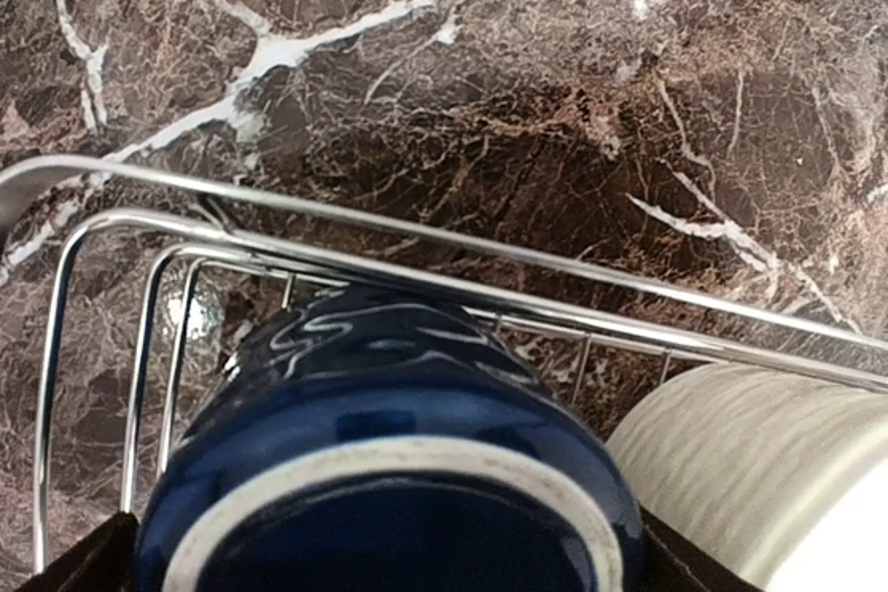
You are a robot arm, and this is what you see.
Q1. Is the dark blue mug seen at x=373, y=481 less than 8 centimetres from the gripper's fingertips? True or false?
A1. True

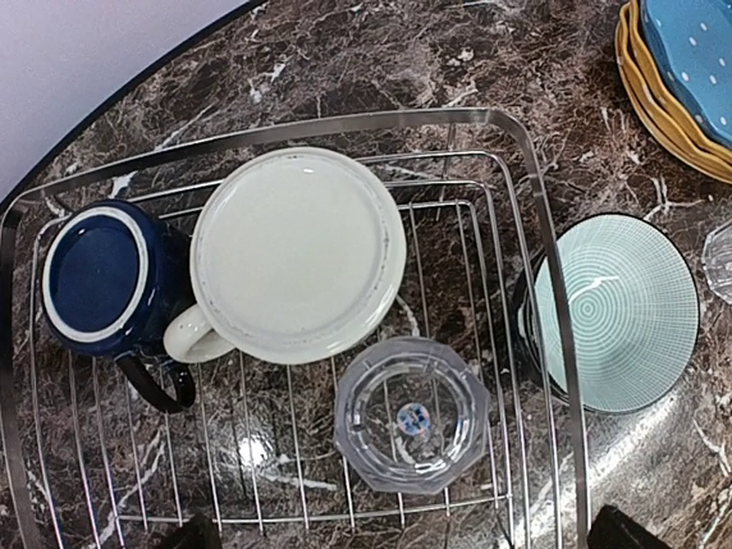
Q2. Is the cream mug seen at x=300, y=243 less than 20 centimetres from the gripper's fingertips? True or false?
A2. True

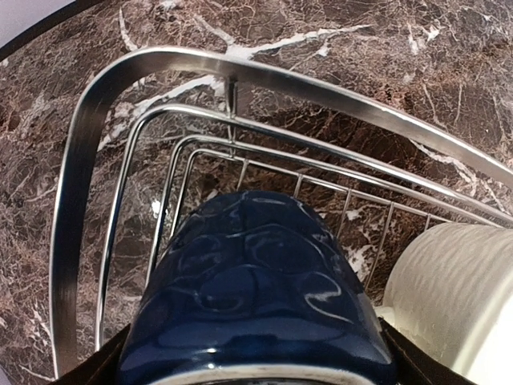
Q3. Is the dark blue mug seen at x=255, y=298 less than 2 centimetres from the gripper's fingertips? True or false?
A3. False

